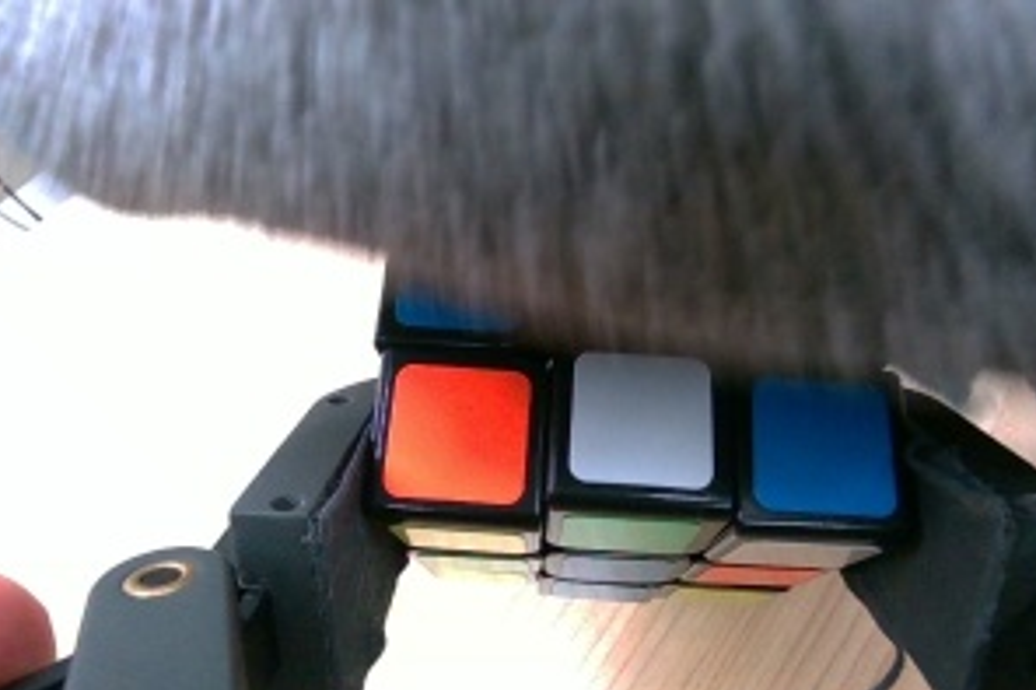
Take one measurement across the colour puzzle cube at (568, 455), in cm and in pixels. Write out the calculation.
Physical size ≈ 6.0 cm
Opposite edges: (373, 417), (909, 523)
Size in pixels = √((909 − 373)² + (523 − 417)²) = 546 px
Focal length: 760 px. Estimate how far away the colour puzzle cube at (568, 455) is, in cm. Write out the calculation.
Distance from the camera = focal length × physical size ÷ size in pixels = 760 × 6.0 ÷ 546 = 8.4 cm
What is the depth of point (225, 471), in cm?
24.8
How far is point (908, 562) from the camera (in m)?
0.09
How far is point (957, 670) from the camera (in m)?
0.08
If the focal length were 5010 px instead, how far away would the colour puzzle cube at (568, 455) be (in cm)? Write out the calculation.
Distance from the camera = focal length × physical size ÷ size in pixels = 5010 × 6.0 ÷ 546 = 55.1 cm
